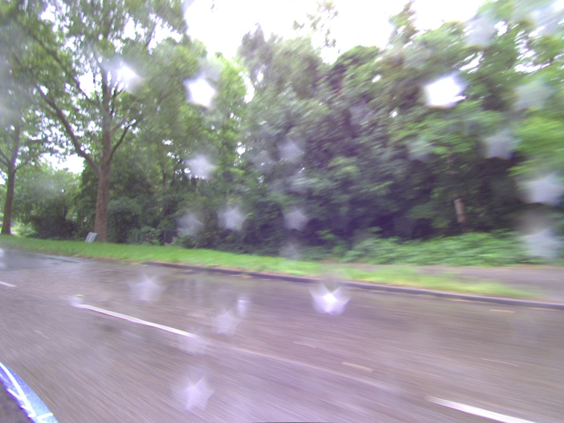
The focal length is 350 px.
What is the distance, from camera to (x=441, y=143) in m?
11.1

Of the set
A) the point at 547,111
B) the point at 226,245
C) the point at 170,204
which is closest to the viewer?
the point at 547,111

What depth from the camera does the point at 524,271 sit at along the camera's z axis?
7.65m

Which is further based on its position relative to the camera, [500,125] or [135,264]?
[500,125]

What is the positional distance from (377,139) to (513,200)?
6047mm

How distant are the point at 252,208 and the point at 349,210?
425 cm

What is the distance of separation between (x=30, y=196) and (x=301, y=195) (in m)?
35.2

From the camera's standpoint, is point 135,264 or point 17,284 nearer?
point 17,284

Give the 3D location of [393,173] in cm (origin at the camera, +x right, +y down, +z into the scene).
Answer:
(445, -148, 1386)

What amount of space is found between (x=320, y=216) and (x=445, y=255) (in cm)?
497

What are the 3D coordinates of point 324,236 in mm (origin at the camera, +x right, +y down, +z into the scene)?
(1927, 1094, 15738)

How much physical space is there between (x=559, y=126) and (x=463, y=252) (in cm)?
400

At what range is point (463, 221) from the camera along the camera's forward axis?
57.8 feet

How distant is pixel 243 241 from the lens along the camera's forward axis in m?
19.1

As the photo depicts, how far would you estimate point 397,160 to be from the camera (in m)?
13.6

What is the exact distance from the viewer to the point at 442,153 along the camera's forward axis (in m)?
12.8

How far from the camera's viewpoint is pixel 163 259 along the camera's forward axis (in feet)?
36.5

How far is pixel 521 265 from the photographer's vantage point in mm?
8730

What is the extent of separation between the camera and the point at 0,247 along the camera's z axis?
1875 centimetres

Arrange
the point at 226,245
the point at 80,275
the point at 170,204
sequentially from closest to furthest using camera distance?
the point at 80,275 → the point at 226,245 → the point at 170,204

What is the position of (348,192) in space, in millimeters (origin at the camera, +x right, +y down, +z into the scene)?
(2490, -687, 13088)

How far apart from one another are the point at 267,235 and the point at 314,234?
9.70ft

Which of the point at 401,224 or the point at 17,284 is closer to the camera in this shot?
the point at 17,284
